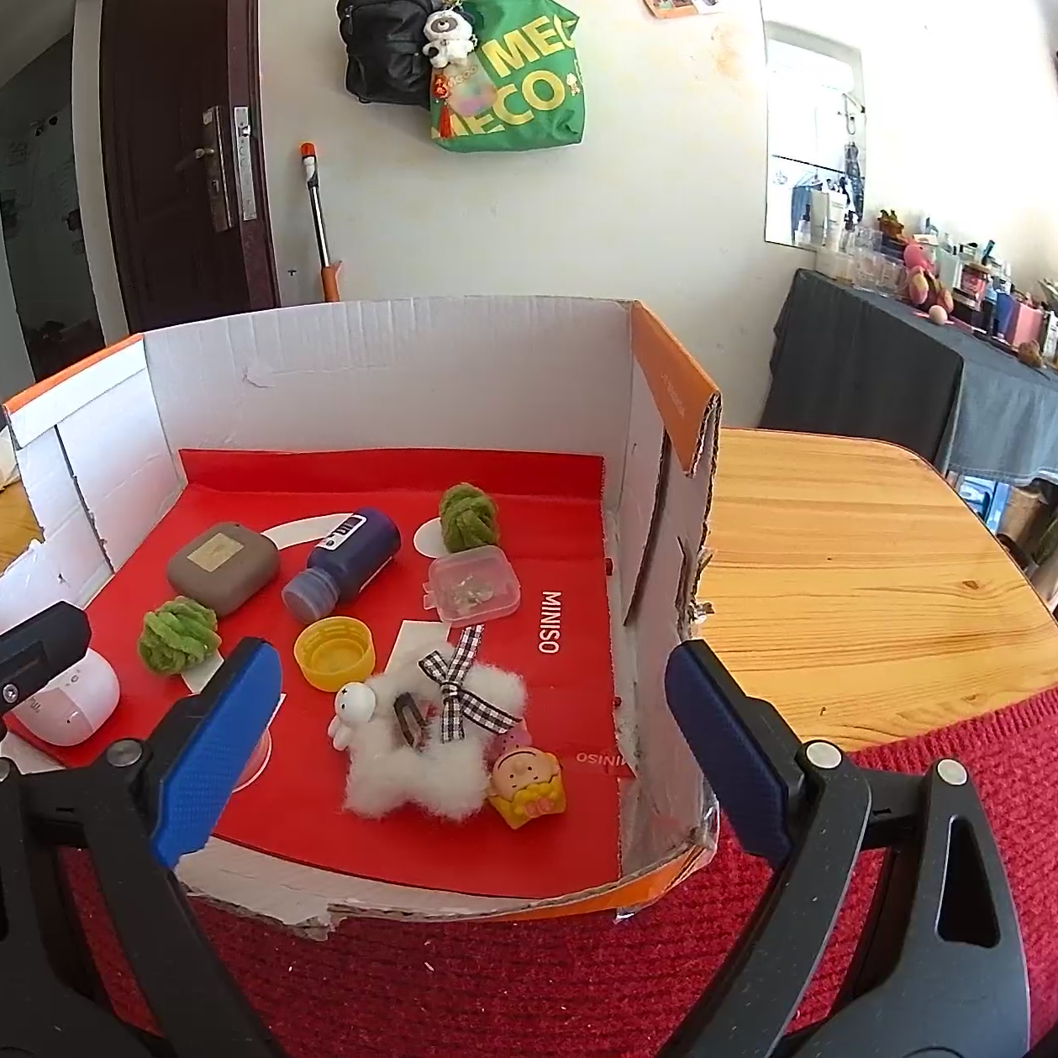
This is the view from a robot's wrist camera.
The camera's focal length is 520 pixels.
1. To centre the yellow cap near 336,654 by extending the frame, which side should I extend, left or right?
(A) left
(B) right
A
2. If this photo were flipped top-to-bottom, on which side of centre would the purple bottle near 359,547 be: left or right?
(A) left
(B) right
A
